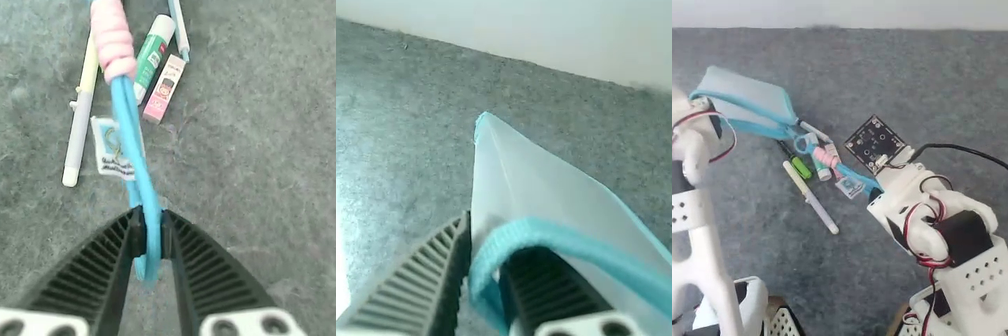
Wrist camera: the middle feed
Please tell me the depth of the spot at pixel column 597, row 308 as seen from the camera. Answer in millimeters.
83 mm

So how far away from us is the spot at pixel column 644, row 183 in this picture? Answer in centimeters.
32 cm

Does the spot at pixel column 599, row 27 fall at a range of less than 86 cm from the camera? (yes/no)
Yes

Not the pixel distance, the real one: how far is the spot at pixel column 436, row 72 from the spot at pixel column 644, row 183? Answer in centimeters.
25 cm

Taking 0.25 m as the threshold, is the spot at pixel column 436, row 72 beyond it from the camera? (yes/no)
Yes

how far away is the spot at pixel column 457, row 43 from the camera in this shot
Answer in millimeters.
447 mm

